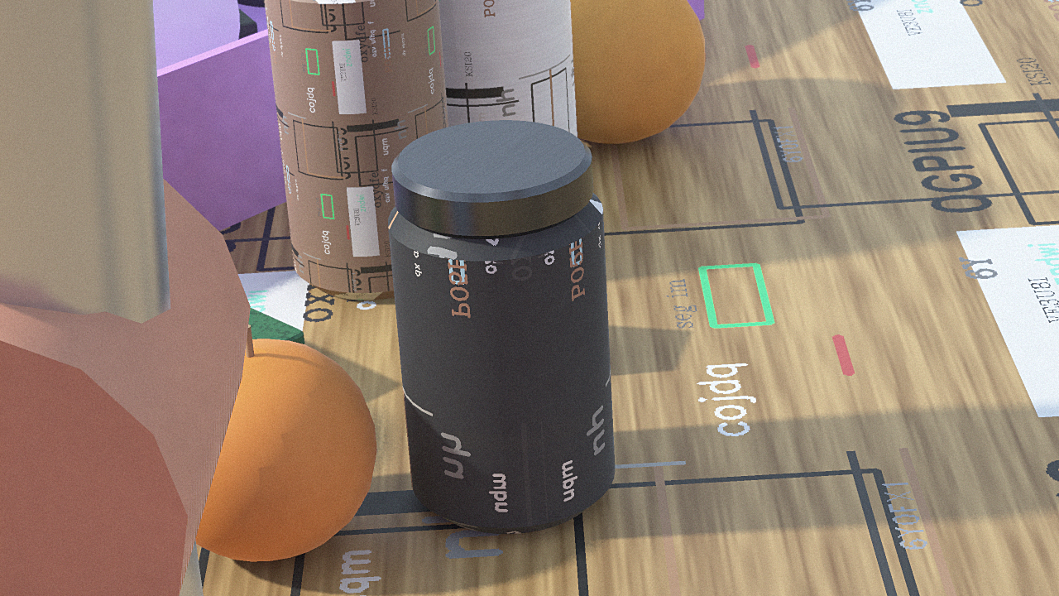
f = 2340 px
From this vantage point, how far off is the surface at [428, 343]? 28.3 in
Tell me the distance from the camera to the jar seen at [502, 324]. 27.8 in
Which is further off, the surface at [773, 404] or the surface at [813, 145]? The surface at [813, 145]
